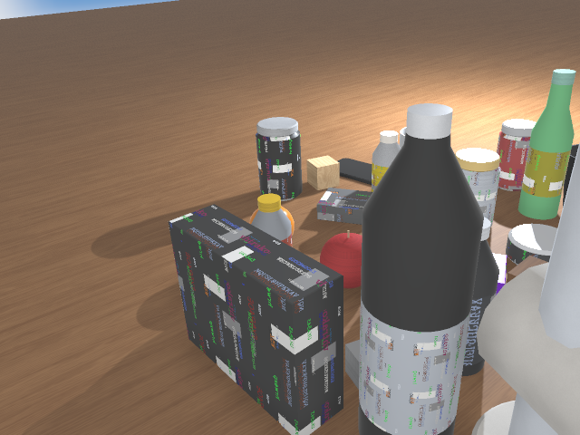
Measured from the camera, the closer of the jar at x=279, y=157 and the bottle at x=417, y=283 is the bottle.
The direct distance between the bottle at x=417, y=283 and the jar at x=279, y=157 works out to 22.4 inches.
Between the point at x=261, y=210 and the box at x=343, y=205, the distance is 9.0 inches.
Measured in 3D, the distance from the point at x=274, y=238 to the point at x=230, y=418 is 7.3 inches.
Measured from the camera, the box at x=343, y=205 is 34.0 inches away.
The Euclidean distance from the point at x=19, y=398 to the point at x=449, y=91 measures 54.9 inches.
